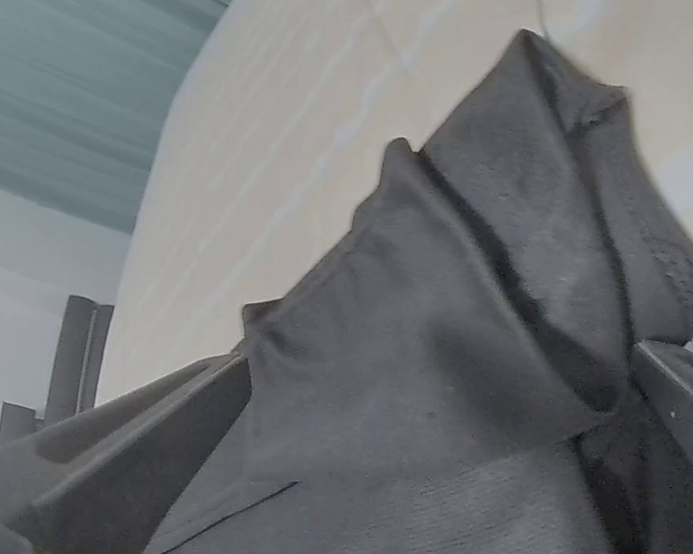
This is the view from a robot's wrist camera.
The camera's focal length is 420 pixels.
Of the point at (413, 411) and the point at (624, 346), the one farther from the camera is the point at (413, 411).
Along the camera's viewing axis, the point at (466, 403) is 4.4 inches out.
Looking through the camera, the point at (626, 106) is about 3.7 inches away.
